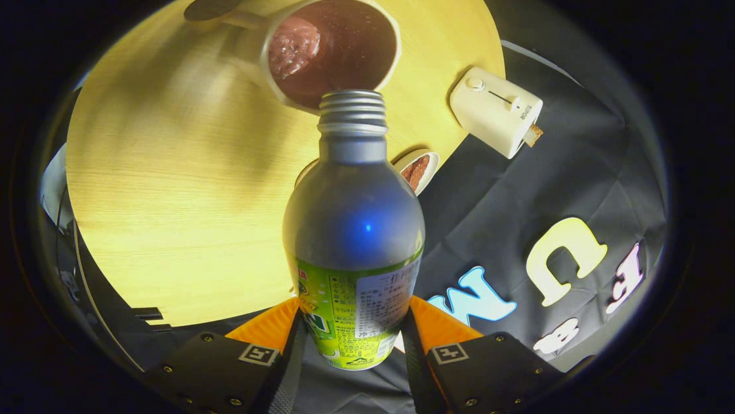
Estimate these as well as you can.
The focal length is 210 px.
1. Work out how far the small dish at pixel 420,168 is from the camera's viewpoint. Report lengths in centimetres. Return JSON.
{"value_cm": 50.3}
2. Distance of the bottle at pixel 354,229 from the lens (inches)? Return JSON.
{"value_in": 2.9}
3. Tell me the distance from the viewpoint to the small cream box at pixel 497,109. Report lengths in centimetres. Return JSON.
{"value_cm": 31.0}
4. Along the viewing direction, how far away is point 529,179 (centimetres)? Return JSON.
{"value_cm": 58.3}
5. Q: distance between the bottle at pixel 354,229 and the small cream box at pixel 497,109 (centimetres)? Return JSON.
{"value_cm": 40.9}
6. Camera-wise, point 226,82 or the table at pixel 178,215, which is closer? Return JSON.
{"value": "point 226,82"}
